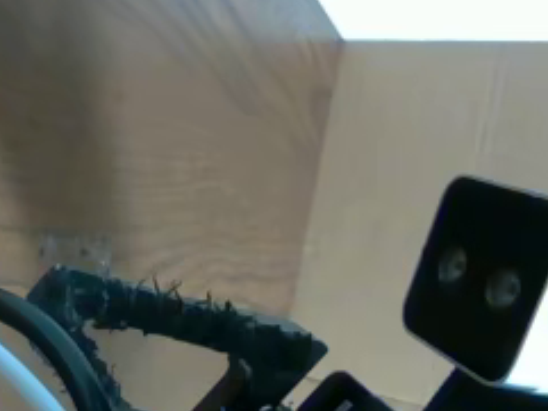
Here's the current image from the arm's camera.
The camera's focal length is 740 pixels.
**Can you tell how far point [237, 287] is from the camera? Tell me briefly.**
Seen from the camera, point [237, 287] lies at a depth of 730 mm.

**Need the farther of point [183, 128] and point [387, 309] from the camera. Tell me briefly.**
Comparing point [387, 309] and point [183, 128], the more distant object is point [387, 309].

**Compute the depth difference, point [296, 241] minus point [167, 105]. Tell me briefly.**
The camera's distance to point [296, 241] is greater than its distance to point [167, 105] by 364 mm.

